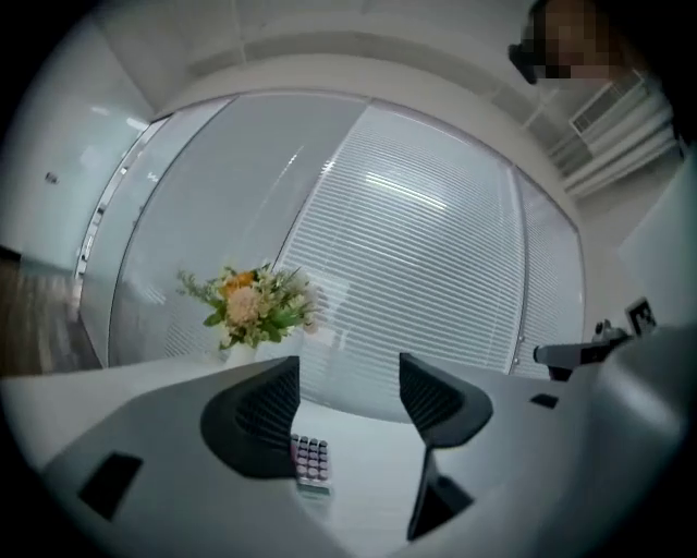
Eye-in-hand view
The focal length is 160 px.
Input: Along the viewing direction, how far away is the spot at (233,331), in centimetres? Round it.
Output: 20 cm
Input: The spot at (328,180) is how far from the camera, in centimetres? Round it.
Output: 60 cm
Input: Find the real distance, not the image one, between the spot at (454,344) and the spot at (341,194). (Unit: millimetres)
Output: 700 mm
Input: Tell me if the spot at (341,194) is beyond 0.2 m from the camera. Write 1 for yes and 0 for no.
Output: 1
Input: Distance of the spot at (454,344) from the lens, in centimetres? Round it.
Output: 51 cm
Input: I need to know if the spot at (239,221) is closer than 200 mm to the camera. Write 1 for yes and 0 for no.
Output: 0
